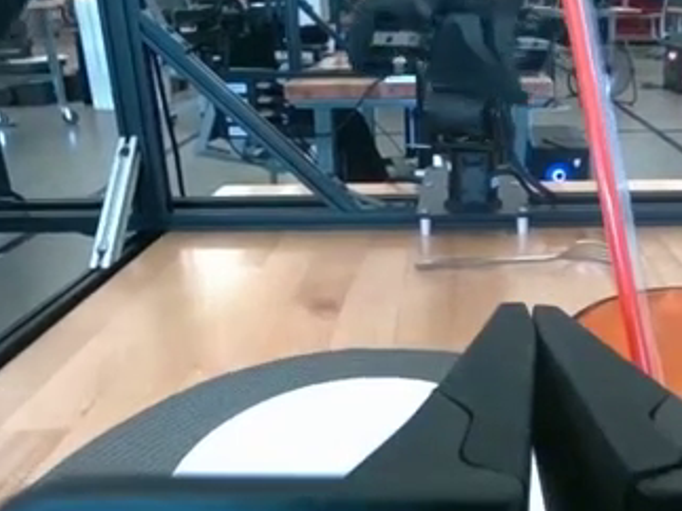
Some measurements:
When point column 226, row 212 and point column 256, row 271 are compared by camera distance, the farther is point column 226, row 212.
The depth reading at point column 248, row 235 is 710 millimeters.
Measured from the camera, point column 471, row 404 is 71 millimeters away.
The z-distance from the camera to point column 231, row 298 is 568 millimeters.
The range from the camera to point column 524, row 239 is 626 millimeters.
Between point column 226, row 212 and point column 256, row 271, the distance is 125 millimeters.
